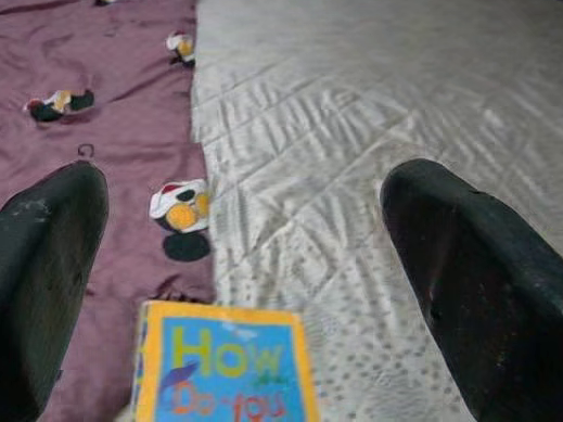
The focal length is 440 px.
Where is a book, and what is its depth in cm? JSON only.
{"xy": [224, 374], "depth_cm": 39.2}
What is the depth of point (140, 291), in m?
0.44
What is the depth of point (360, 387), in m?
0.40
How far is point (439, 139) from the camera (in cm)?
73.7
